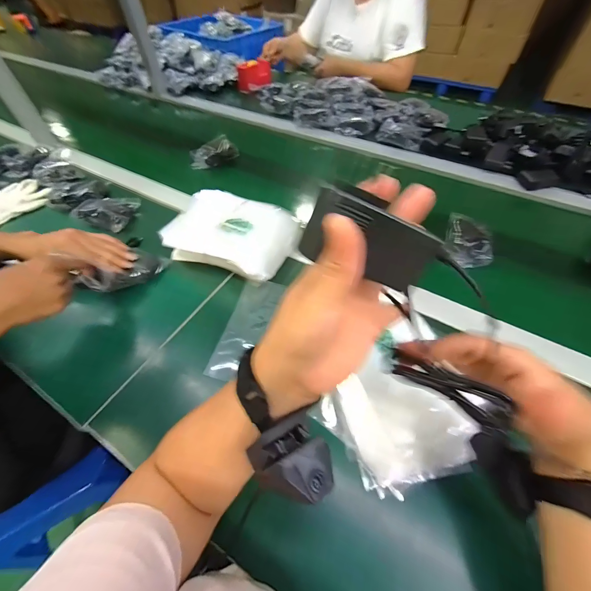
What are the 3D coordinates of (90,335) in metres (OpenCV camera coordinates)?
(-0.345, 0.067, 0.476)

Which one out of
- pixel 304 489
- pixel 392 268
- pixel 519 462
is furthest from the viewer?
pixel 519 462

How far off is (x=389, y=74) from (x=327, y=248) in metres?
1.270

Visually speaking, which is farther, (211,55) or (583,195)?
(211,55)

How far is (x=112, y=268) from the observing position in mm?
470

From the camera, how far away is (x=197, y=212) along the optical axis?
0.585m

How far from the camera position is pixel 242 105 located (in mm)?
1124

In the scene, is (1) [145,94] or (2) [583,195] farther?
(1) [145,94]

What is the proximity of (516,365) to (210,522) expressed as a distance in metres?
0.294

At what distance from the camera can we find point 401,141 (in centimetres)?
78.1

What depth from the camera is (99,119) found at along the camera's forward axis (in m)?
1.431

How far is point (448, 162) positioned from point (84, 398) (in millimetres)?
964

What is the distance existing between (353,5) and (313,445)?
1494 mm

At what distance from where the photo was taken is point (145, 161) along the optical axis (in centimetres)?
166.5

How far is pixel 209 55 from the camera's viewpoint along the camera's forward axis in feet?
3.597

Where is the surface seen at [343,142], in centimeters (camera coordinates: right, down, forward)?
(14.3, -45.4, 83.9)

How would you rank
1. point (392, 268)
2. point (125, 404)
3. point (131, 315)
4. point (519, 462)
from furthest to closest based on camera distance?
1. point (131, 315)
2. point (125, 404)
3. point (519, 462)
4. point (392, 268)

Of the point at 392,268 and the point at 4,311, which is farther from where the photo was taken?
the point at 4,311

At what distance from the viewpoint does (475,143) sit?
2.444 feet

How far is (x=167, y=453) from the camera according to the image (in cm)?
25.9

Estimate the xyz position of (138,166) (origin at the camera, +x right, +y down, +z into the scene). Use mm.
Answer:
(-925, -761, 1667)

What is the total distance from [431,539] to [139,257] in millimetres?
595

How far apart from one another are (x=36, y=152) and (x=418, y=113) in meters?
1.069
